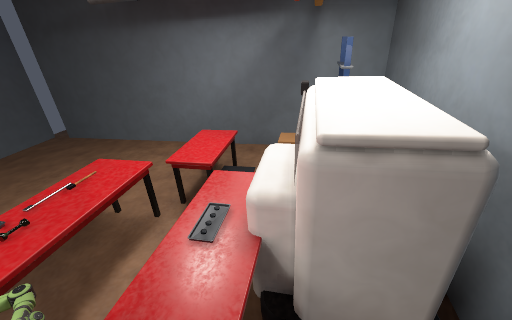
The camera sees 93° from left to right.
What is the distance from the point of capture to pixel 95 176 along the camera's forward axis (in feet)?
9.60

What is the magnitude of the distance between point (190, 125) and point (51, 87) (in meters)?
3.84

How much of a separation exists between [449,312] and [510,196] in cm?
121.3

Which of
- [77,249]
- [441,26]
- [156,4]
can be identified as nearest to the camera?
[441,26]

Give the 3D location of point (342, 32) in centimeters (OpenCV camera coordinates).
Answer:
(156.9, -231.2, 439.6)

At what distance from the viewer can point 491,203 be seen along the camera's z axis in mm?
1788

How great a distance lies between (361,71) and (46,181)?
639.2 cm

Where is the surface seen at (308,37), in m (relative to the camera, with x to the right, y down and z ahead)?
(0.984, -2.296, 4.544)

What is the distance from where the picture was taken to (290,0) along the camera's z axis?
14.245 feet

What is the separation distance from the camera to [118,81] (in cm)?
578.2

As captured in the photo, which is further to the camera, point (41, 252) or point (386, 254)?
point (41, 252)

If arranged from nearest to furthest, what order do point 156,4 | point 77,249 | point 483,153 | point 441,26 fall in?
point 483,153
point 441,26
point 77,249
point 156,4

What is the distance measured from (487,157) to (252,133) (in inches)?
184.88

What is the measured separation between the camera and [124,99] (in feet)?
19.59

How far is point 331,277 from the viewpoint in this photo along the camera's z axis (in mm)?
1653

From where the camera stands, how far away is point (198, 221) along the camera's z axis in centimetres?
205.0

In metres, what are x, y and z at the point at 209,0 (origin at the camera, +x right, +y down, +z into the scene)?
(-0.884, -3.034, 4.610)

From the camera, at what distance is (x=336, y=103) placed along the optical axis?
1.81m

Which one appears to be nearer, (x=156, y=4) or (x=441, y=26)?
(x=441, y=26)

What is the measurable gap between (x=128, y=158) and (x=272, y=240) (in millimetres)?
4664

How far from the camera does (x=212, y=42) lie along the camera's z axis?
4940 millimetres

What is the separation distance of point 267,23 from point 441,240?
14.776 feet

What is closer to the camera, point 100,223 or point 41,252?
point 41,252
